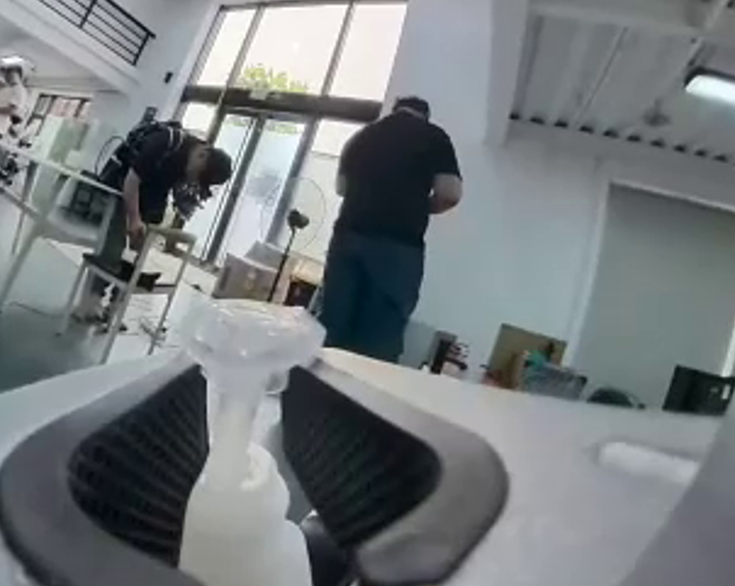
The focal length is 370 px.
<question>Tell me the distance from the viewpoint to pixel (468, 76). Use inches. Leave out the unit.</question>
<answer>140.3</answer>
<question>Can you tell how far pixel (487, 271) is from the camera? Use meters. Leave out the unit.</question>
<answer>3.592</answer>
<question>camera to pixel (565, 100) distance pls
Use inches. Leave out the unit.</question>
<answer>114.5</answer>
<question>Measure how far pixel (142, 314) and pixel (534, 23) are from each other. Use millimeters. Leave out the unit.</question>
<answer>3251</answer>
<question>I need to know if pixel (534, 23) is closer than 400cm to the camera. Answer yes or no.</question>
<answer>yes</answer>
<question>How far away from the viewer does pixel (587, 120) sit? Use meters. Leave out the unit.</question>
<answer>3.107</answer>
